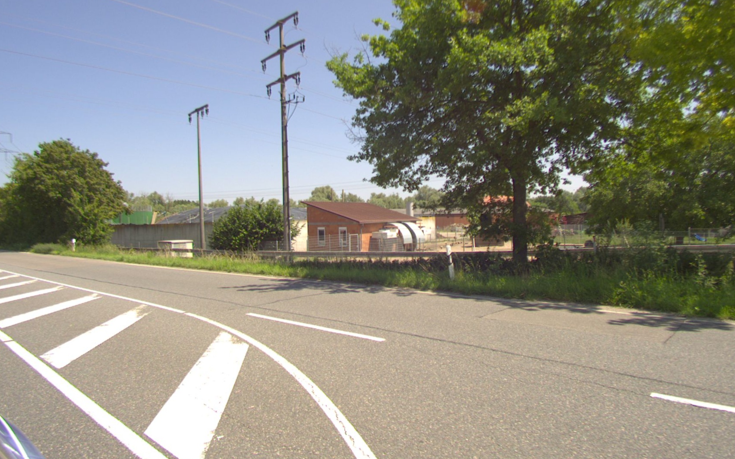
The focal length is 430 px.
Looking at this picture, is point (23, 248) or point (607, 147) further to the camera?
point (23, 248)

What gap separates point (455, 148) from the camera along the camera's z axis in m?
12.5

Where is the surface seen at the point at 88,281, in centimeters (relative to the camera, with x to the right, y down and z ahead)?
(-893, 163, 1359)

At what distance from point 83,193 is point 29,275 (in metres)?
21.9

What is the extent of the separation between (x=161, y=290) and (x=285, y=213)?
1824 cm

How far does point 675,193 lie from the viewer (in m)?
32.2

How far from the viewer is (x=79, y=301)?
9.52 meters

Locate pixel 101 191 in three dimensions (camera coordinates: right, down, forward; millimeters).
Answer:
(-21870, -3060, 34774)

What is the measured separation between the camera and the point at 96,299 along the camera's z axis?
9.66 meters

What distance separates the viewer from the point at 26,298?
10082 mm

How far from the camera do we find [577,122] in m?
12.9

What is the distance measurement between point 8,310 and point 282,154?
21988 mm

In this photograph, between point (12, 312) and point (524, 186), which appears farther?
point (524, 186)

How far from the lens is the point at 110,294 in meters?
10.5

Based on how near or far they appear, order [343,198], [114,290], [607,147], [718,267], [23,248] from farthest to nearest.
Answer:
[343,198] > [23,248] > [607,147] > [114,290] > [718,267]

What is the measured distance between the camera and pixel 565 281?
8965 mm

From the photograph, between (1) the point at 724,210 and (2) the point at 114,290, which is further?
(1) the point at 724,210

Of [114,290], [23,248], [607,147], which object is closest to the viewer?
[114,290]

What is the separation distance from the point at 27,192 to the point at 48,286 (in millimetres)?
28720

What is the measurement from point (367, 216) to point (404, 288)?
3155cm

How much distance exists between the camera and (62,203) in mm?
34713

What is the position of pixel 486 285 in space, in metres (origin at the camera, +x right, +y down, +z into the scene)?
(2.62, 1.21, 9.63)

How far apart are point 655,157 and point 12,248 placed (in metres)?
44.9
